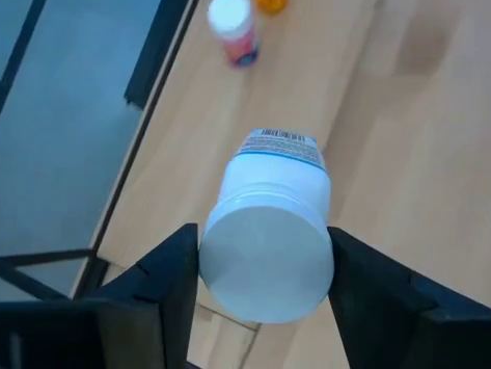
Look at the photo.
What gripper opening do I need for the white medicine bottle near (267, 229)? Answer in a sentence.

A grasp on the white medicine bottle near (267, 229) requires a jaw opening of about 3.4cm.

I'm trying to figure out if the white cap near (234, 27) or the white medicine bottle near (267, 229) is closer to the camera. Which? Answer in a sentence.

Looking at the white cap near (234, 27) and the white medicine bottle near (267, 229), what sits nearer the lens is the white medicine bottle.

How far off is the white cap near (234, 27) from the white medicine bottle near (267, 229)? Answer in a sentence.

Taking depth into account, the white medicine bottle near (267, 229) and the white cap near (234, 27) are 27.0cm apart.

